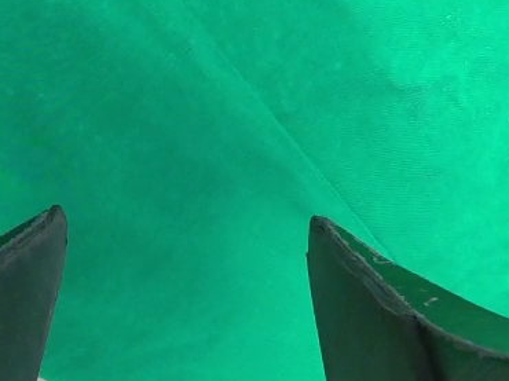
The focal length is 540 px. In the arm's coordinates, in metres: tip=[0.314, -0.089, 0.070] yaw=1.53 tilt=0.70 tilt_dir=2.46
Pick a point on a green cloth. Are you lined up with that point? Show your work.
Green cloth: pixel (204, 40)
Where the gripper would land, going straight down: (123, 163)
Offset right in the image ≈ 0.031 m
Offset up in the image ≈ 0.042 m
Image right, in the arm's axes = (cos(yaw), sin(yaw)) = (cos(1.53), sin(1.53)) = (0.041, 0.999)
Image up, in the arm's axes = (-sin(yaw), cos(yaw)) = (-0.999, 0.041)
Move = offset right × image right + offset up × image up = 0.031 × (0.041, 0.999) + 0.042 × (-0.999, 0.041) = (-0.041, 0.033) m
New position = tip + move = (0.314, -0.089) + (-0.041, 0.033) = (0.273, -0.056) m
Distance to move = √((-0.041)² + 0.033²) = 0.053 m
Lined up (within 0.02 m)? 0.053 ≥ 0.02, so no
